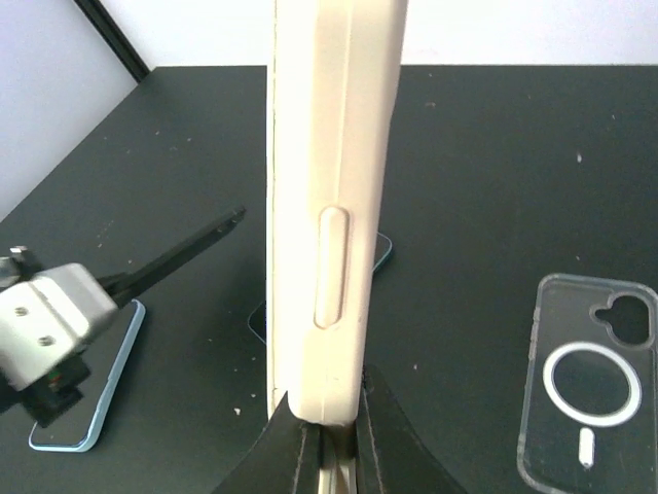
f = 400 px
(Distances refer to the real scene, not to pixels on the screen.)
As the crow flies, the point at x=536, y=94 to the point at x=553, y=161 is 10.4 centimetres.
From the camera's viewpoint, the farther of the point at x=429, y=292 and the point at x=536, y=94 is the point at x=536, y=94.
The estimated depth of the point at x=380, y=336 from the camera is 33.6 centimetres.
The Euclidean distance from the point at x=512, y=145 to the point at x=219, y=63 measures 55.5 centimetres.
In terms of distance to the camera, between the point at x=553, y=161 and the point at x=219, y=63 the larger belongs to the point at x=219, y=63.
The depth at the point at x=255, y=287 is 40.6 centimetres.
